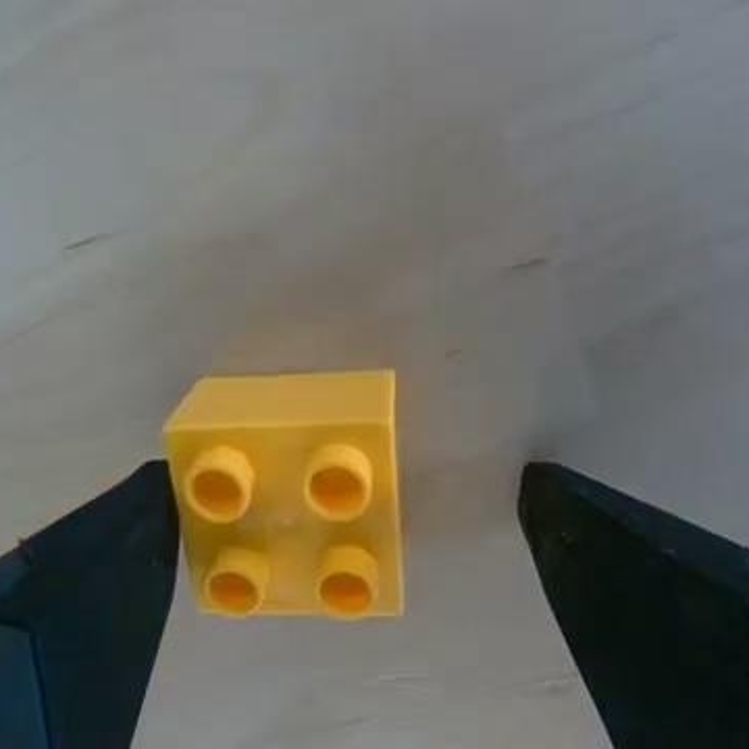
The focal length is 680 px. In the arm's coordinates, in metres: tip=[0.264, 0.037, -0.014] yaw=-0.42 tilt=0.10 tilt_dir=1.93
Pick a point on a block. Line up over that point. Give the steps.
Block: pixel (281, 440)
Spot straight below the gripper: (346, 499)
Error right in the image ≈ -0.009 m
Error up in the image ≈ 0.016 m
Image right, in the arm's axes = (cos(yaw), sin(yaw)) = (cos(-0.42), sin(-0.42)) = (0.913, -0.408)
Image up, in the arm's axes = (-sin(yaw), cos(yaw)) = (0.408, 0.913)
Move = error right · image right + error up · image up = -0.009 · (0.913, -0.408) + 0.016 · (0.408, 0.913) = (-0.002, 0.018) m
New position = tip + move = (0.264, 0.037) + (-0.002, 0.018) = (0.262, 0.055) m
Length of the move = √((-0.002)² + 0.018²) = 0.018 m
Lined up before the move (within 0.02 m)? 0.018 < 0.02, so yes
